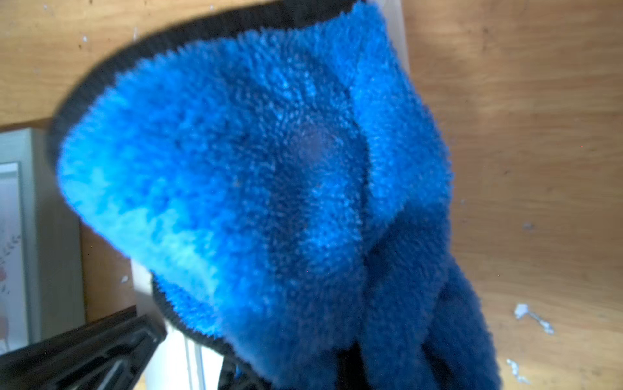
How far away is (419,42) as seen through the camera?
0.100 meters

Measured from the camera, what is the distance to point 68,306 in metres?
0.138

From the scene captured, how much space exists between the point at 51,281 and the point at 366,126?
0.203 m

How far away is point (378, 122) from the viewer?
0.205ft

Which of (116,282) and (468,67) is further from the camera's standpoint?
(116,282)

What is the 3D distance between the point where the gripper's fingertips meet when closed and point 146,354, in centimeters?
8.8

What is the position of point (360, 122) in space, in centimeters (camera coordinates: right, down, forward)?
(1.4, -1.9, 6.2)

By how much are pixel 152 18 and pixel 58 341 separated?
16.1 centimetres

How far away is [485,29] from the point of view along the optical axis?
0.094 metres

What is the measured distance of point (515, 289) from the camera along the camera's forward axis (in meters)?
0.094

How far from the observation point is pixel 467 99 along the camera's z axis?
0.096 meters

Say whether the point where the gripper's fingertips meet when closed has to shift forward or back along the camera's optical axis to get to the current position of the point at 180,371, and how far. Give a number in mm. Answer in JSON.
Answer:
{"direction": "forward", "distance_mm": 28}

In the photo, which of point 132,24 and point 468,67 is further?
point 132,24

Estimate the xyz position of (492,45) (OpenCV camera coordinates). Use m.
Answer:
(0.079, -0.060, 0.094)

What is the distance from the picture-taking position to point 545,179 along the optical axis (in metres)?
0.091

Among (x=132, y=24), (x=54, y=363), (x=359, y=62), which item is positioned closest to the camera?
(x=359, y=62)

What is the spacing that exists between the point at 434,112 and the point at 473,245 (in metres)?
0.058

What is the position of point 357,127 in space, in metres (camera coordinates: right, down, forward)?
(0.013, -0.018, 0.061)

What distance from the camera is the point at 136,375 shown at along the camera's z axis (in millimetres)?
103

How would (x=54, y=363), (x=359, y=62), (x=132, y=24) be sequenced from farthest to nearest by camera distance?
(x=132, y=24) → (x=54, y=363) → (x=359, y=62)

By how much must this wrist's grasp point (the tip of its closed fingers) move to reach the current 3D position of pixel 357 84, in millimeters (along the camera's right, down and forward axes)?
(12, -80, -34)

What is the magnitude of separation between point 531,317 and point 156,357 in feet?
0.627

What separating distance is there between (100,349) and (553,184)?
0.656 ft

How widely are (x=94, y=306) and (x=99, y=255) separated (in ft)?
0.104

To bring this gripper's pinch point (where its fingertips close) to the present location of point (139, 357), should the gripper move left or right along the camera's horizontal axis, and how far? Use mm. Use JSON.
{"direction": "left", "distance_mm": 84}

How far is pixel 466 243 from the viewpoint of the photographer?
98 millimetres
